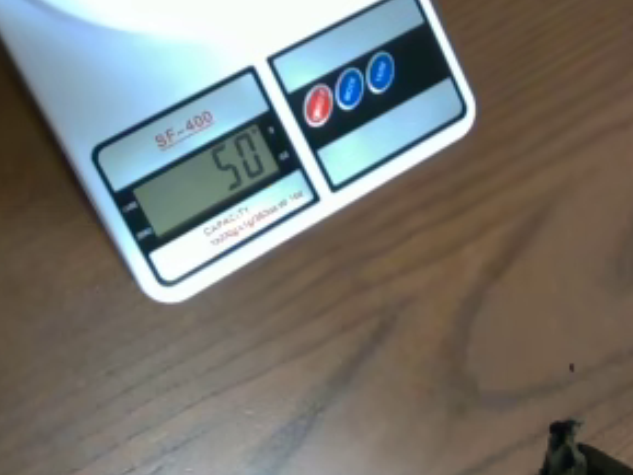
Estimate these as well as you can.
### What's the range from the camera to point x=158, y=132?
About 24.1 cm

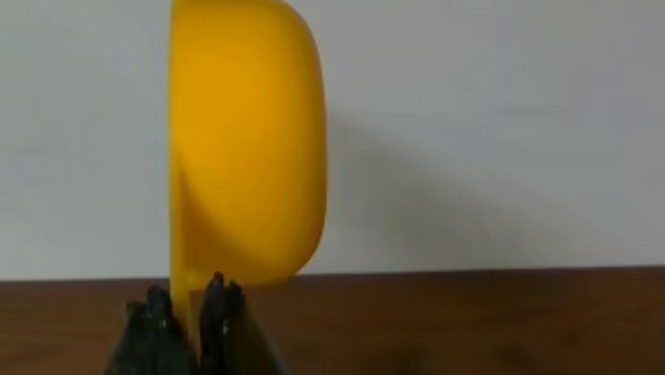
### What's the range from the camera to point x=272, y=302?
About 59.1 cm

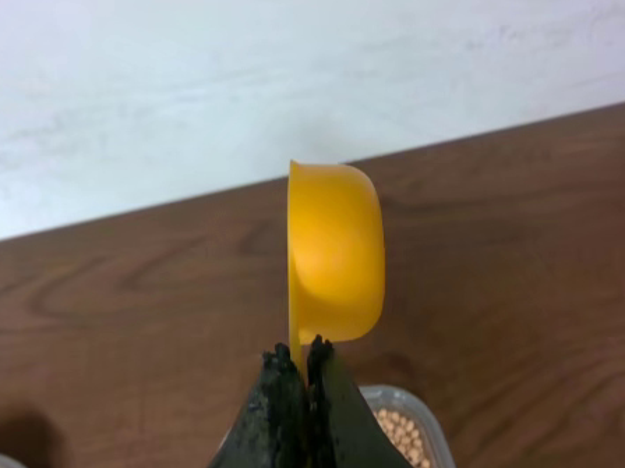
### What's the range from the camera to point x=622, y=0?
About 47.6 cm

